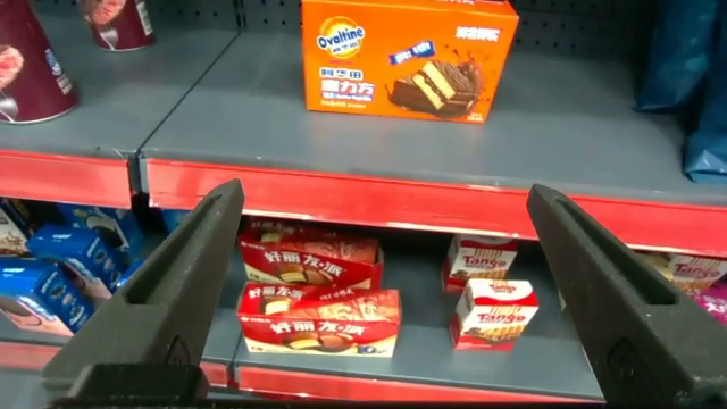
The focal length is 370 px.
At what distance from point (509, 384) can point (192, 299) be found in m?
0.638

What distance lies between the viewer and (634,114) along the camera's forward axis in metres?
0.402

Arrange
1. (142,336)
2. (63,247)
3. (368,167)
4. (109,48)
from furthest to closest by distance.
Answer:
(63,247), (109,48), (368,167), (142,336)

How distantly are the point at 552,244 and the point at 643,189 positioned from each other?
263 millimetres

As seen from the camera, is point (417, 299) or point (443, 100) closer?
point (443, 100)

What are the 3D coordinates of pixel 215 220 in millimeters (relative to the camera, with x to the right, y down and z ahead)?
(-39, 4, 99)

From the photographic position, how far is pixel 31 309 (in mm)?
553

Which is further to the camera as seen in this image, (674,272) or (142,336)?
(674,272)

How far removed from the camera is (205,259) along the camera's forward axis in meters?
0.091

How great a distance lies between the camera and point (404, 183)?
0.994 feet

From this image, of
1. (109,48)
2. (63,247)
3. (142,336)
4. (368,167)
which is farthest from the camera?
(63,247)

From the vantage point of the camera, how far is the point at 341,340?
1.911 ft

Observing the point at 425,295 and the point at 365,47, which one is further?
the point at 425,295

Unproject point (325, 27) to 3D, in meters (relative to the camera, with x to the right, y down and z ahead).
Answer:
(-0.032, -0.153, 0.318)

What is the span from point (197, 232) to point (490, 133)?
0.319 meters

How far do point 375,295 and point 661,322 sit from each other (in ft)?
1.675

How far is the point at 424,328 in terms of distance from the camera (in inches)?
25.65

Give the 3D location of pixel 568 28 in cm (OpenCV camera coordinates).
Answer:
(29.1, -25.1, 52.4)

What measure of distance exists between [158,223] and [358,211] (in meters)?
0.642

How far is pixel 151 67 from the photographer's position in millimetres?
429

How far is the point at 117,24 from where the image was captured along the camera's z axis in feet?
1.417

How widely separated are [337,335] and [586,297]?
1.705 ft

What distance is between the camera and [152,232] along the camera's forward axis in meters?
0.771
